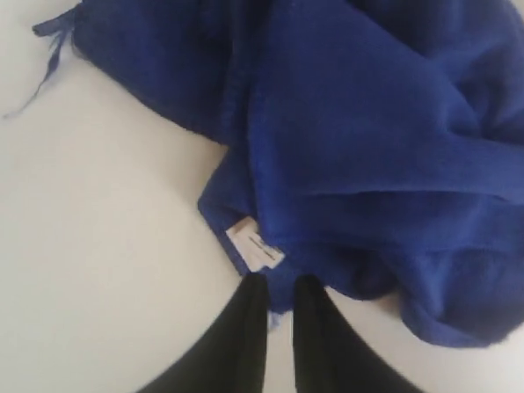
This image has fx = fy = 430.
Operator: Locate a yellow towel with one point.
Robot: no yellow towel in this image
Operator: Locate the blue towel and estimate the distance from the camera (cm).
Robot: (377, 132), 16.1 centimetres
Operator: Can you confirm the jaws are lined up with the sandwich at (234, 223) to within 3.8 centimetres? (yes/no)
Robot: not in frame
